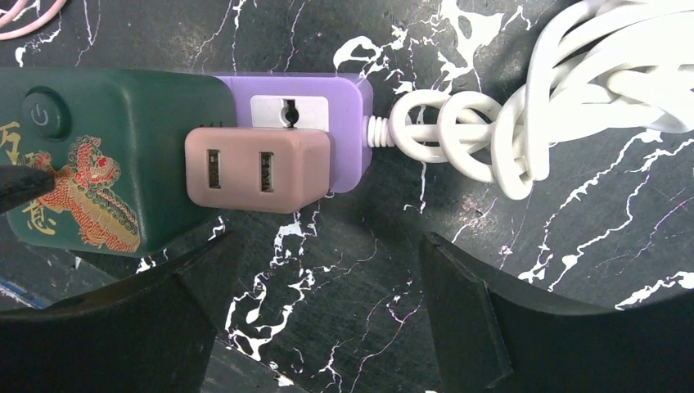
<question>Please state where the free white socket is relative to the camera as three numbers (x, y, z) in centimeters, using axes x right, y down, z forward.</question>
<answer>(-3.3, -3.9, 14.8)</answer>
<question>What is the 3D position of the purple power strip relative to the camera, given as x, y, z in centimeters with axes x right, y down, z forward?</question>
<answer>(-0.1, -4.4, 14.1)</answer>
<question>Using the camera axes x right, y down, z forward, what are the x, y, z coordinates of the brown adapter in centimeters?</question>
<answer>(-2.8, -1.0, 10.8)</answer>
